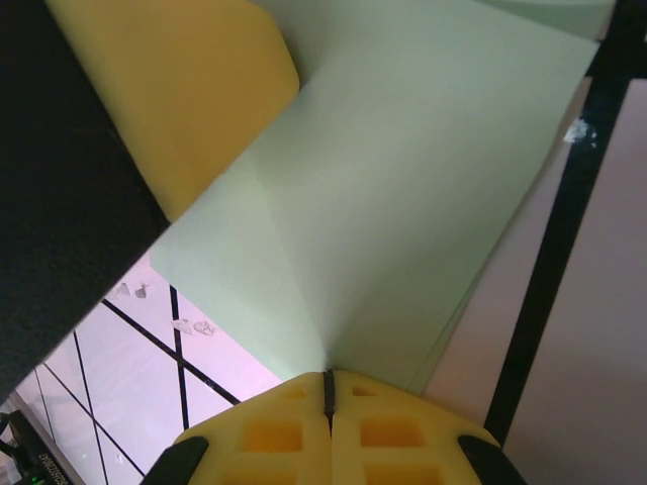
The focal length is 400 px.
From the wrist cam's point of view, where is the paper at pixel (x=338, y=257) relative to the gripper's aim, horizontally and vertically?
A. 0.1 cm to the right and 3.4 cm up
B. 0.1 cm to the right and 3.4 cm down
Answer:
A
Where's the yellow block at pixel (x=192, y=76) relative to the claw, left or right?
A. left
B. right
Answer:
A
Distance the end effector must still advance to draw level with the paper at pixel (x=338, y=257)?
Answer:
0.5 cm
